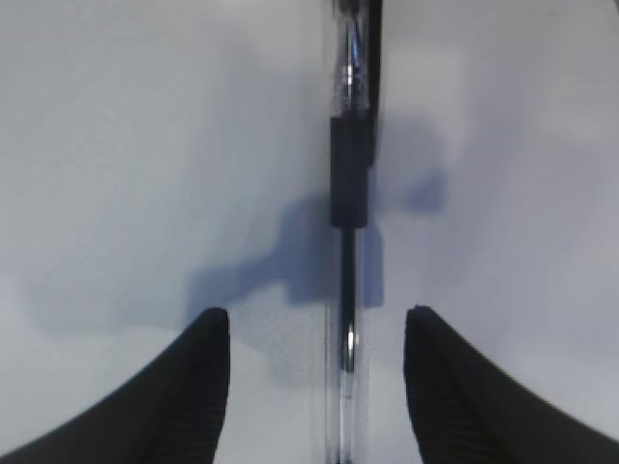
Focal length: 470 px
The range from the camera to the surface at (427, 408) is 10.1 cm.
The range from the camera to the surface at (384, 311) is 14.2 cm.
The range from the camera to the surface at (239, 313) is 13.5 cm.
